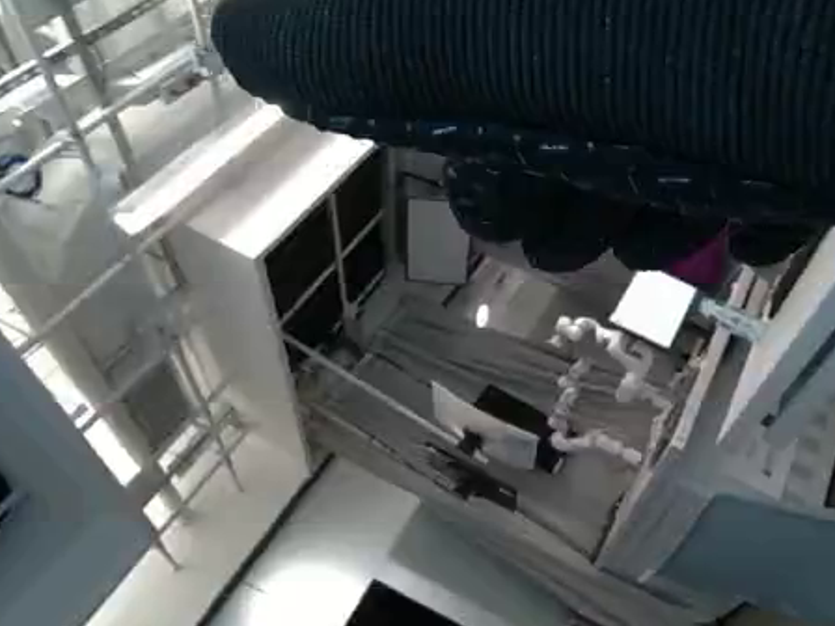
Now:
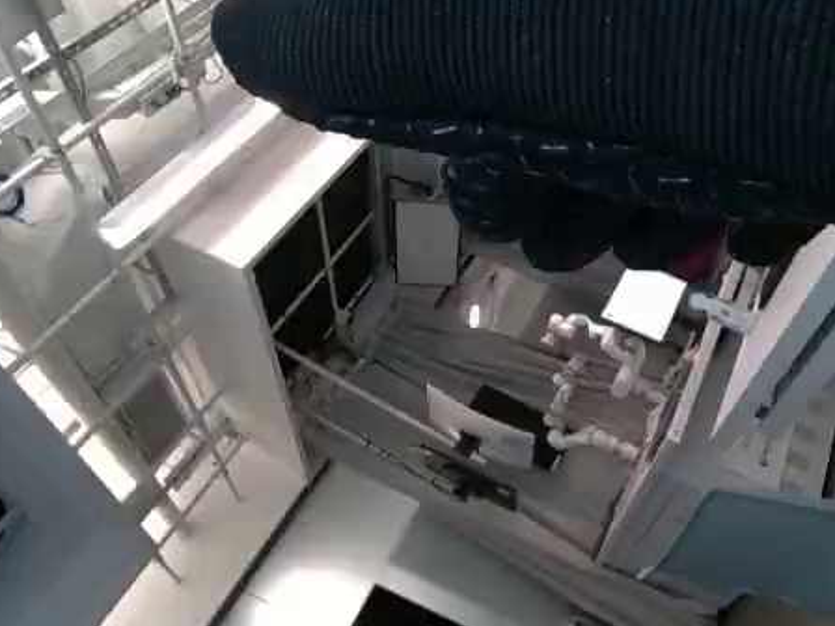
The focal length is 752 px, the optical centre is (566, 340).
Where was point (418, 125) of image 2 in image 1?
on the gripper
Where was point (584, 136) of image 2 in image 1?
on the gripper
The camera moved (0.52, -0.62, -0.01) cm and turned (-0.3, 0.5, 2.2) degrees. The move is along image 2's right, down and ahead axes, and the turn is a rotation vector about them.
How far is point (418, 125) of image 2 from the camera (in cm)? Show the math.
In image 1: it moves with the camera, so can't triangulate
Depth by eye ≈ 8.5 cm
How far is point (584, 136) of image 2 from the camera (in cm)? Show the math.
In image 1: it moves with the camera, so can't triangulate
Depth by eye ≈ 7.7 cm
